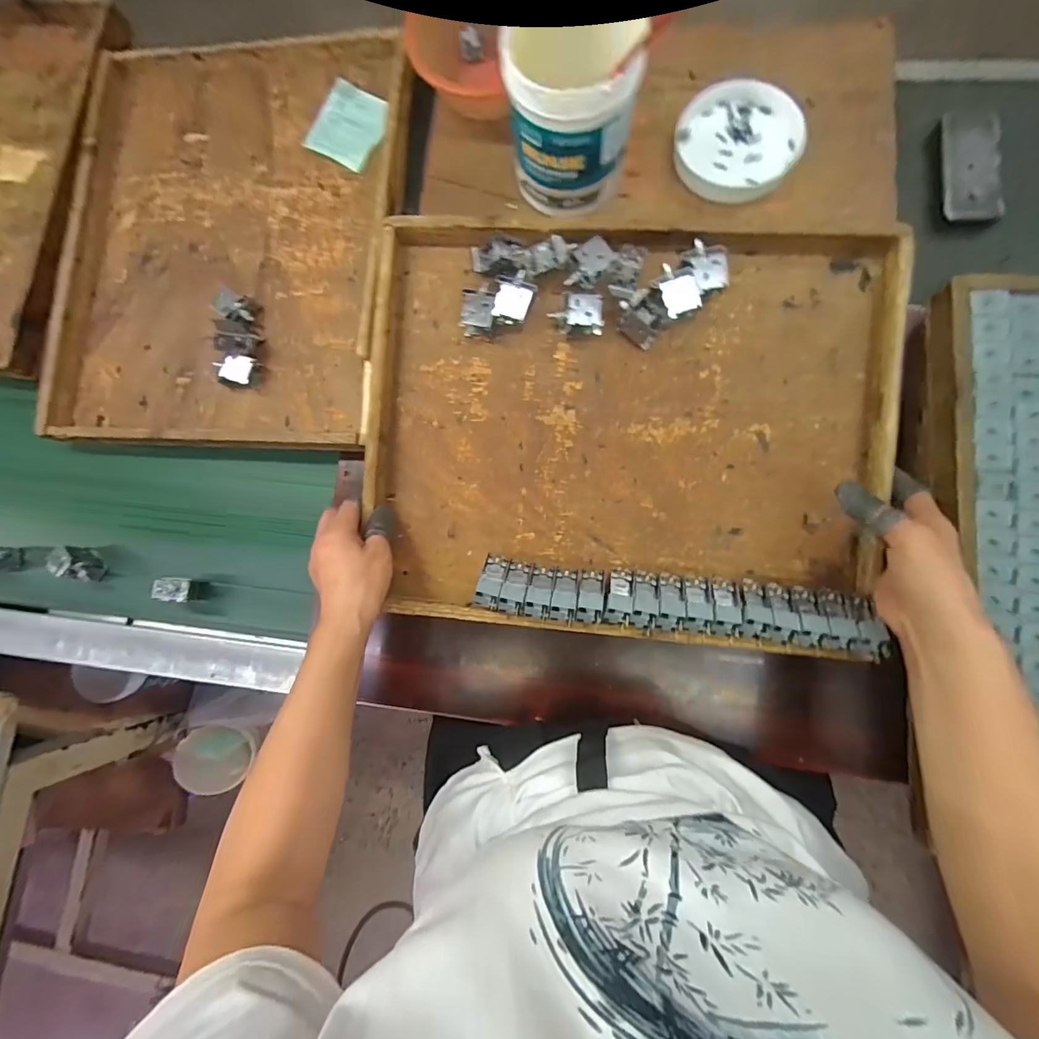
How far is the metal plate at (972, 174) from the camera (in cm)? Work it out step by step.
Edge pixels: (970, 112), (973, 224)
Actual size ≈ 11.6 cm
Size in pixels = √((973 − 970)² + (224 − 112)²) = 112 px
Focal length ≈ 470 px
Depth = focal length × actual size ÷ size in pixels = 470 × 11.6 ÷ 112 = 48.7 cm
